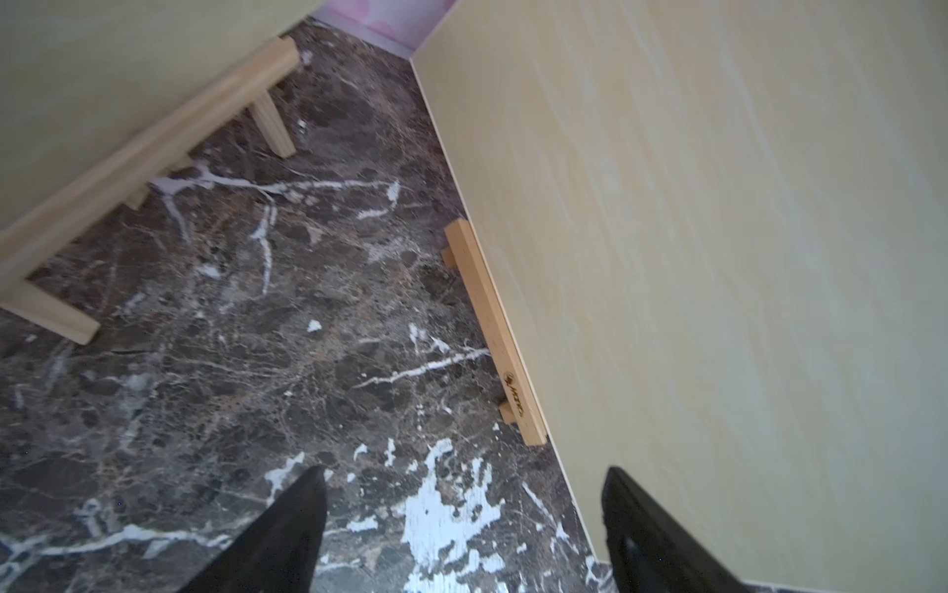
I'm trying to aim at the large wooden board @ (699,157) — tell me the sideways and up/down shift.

Right: 134 mm / up: 69 mm

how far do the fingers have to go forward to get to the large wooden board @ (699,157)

138 mm

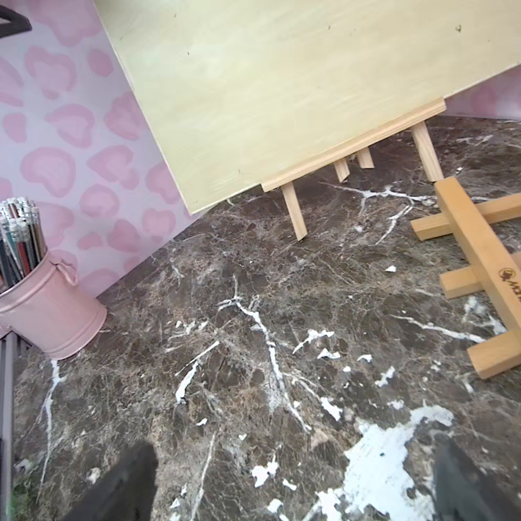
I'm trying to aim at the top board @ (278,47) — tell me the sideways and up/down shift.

Left: 17 mm / up: 110 mm

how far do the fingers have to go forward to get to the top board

383 mm

